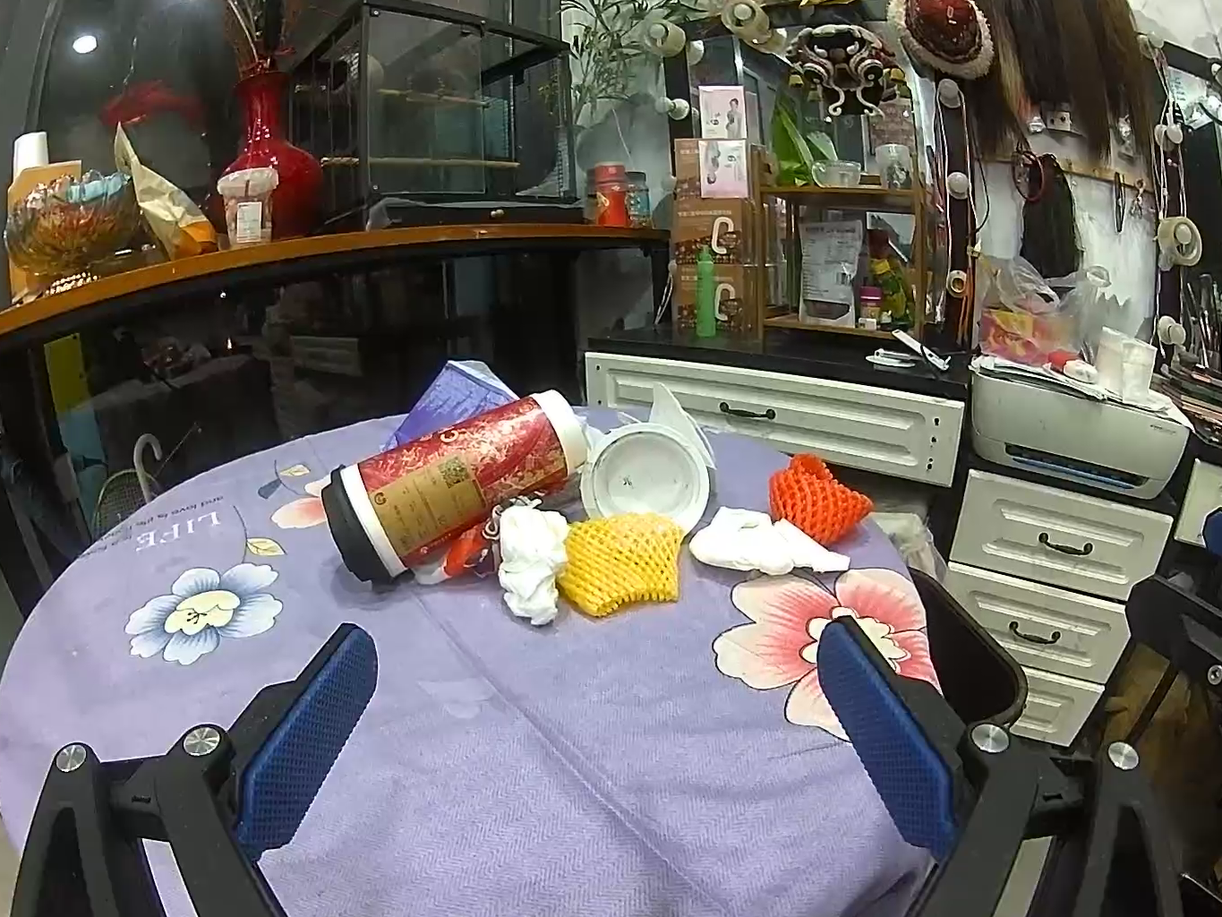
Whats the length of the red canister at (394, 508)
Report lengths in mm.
179 mm.
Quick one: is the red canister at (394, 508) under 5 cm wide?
No.
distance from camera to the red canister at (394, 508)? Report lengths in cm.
32.5 cm.
